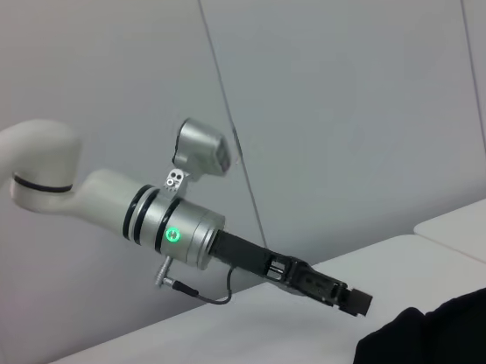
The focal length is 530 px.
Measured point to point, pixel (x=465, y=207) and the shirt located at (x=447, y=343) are 38.3 centimetres apart.
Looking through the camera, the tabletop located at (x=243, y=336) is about 64.3 centimetres away.
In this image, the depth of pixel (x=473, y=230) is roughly 75.5 centimetres.
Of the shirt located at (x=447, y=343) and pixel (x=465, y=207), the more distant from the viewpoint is pixel (x=465, y=207).
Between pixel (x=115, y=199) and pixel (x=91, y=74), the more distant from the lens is pixel (x=91, y=74).
